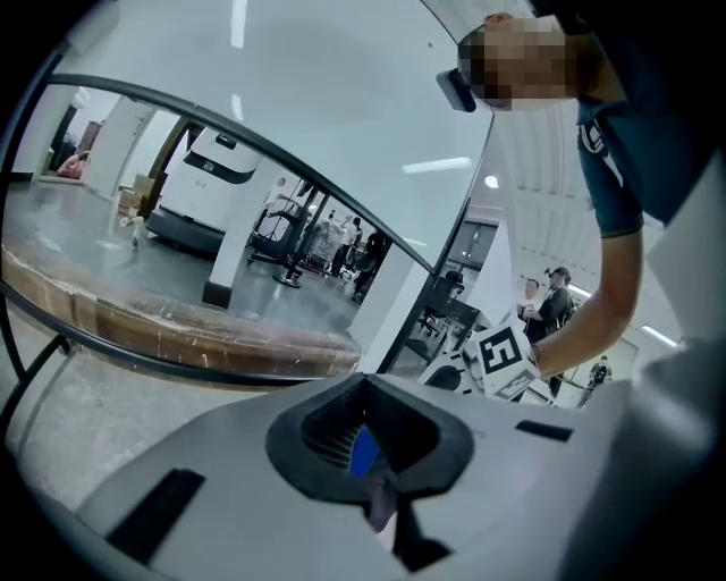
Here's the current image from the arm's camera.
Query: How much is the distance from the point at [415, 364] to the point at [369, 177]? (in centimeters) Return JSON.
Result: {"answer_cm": 199.0}
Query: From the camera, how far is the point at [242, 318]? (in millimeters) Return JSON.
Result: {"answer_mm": 666}
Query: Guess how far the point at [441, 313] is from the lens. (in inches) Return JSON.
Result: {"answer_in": 48.0}
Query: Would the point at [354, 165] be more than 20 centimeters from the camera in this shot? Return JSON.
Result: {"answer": true}
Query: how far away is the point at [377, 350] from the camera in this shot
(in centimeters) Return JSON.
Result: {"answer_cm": 98.7}
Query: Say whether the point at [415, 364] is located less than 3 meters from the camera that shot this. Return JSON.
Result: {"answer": true}
